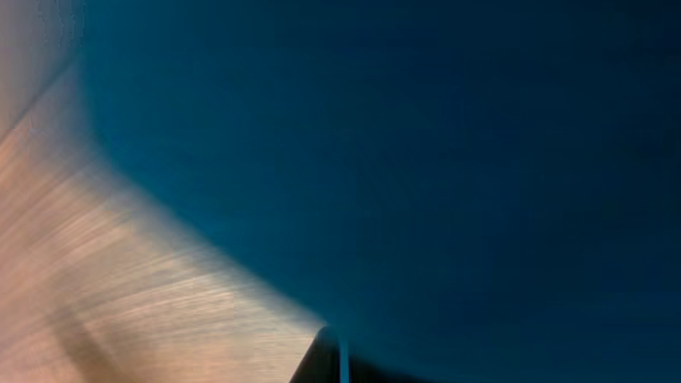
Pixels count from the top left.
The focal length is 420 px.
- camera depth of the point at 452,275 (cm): 21.4
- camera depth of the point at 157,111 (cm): 33.2
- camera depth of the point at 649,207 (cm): 16.5
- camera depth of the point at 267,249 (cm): 28.3
